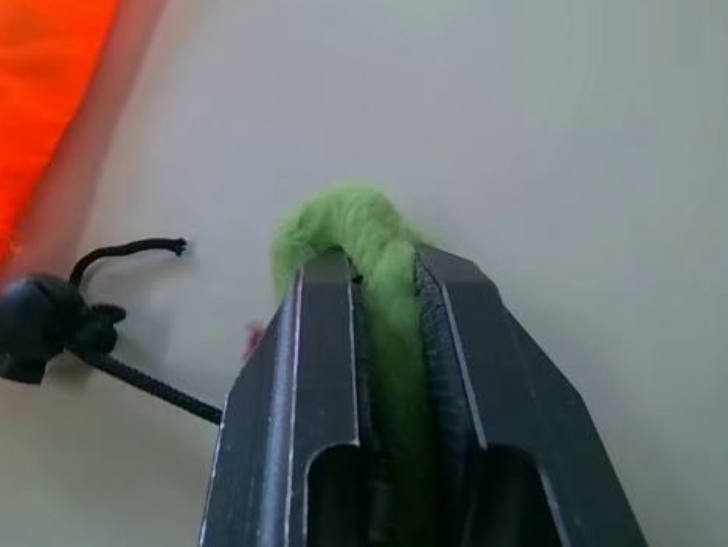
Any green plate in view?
no
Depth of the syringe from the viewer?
can't see any syringe
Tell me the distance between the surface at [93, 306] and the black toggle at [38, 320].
0.016 meters
